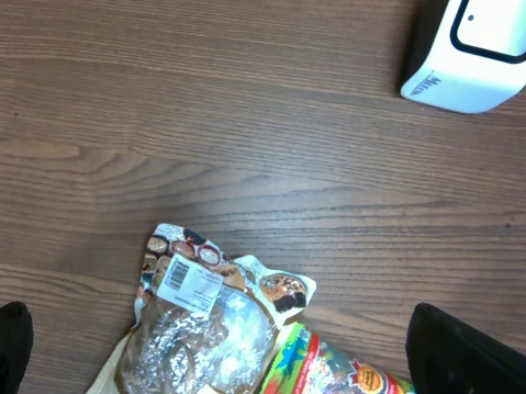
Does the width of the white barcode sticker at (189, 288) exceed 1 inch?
yep
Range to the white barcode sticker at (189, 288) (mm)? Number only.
305
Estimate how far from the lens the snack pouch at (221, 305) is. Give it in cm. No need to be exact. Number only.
30
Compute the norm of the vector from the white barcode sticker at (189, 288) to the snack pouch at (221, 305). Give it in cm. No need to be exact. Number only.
3
